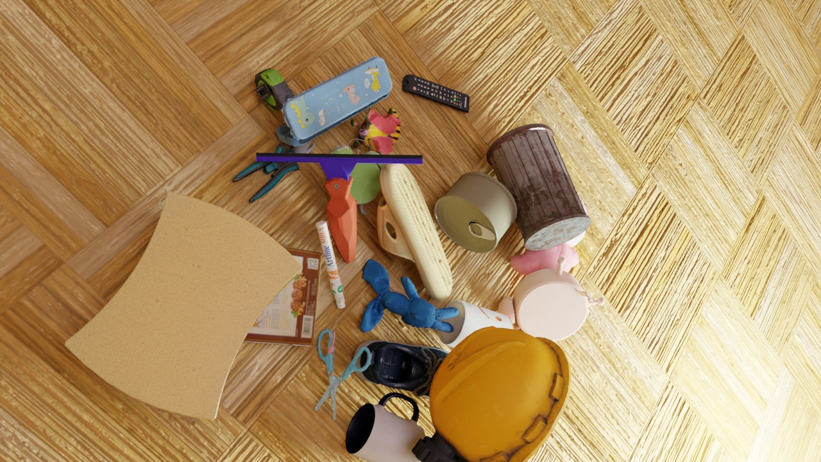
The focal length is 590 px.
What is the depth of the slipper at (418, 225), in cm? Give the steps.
Opposite edges: (390, 164), (437, 300)
True size across the view ≈ 24.0 cm
Size in pixels = √((437 − 390)² + (300 − 164)²) = 144 px
Depth = focal length × true size / size in pixels = 590 × 24.0 / 144 = 98.3 cm
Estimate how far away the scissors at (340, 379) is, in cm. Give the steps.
Opposite edges: (334, 332), (334, 420)
True size across the view ≈ 13.2 cm
Size in pixels = 420 − 332 = 88 px
Depth = focal length × true size / size in pixels = 590 × 13.2 / 88 = 88.5 cm
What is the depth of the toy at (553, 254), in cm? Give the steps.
Opposite edges: (510, 259), (585, 233)
True size across the view ≈ 15.5 cm
Size in pixels = √((585 − 510)² + (259 − 233)²) = 79 px
Depth = focal length × true size / size in pixels = 590 × 15.5 / 79 = 115.8 cm
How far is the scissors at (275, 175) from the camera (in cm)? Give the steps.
Opposite edges: (250, 198), (312, 150)
True size across the view ≈ 12.2 cm
Size in pixels = √((312 − 250)² + (198 − 150)²) = 78 px
Depth = focal length × true size / size in pixels = 590 × 12.2 / 78 = 92.3 cm
